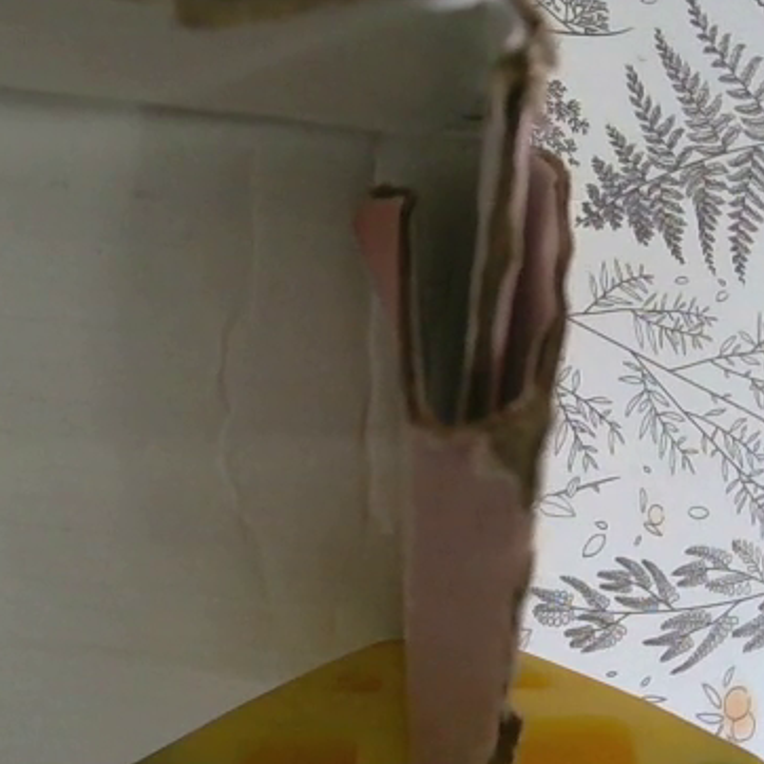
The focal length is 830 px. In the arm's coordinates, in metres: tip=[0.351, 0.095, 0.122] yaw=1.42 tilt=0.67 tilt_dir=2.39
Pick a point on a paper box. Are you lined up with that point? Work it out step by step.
Paper box: pixel (85, 463)
Going straight down, the gripper lands at: (240, 570)
Error right in the image ≈ -0.036 m
Error up in the image ≈ 0.026 m
Image right, in the arm's axes = (cos(yaw), sin(yaw)) = (cos(1.42), sin(1.42)) = (0.150, 0.989)
Image up, in the arm's axes = (-sin(yaw), cos(yaw)) = (-0.989, 0.150)
Move = error right * image right + error up * image up = -0.036 * (0.150, 0.989) + 0.026 * (-0.989, 0.150) = (-0.031, -0.032) m
Goal = tip + move = (0.351, 0.095) + (-0.031, -0.032) = (0.320, 0.063) m
Length of the move = sqrt((-0.031)^2 + (-0.032)^2) = 0.045 m
Lined up (within 0.02 m)? 0.045 >= 0.02, so no
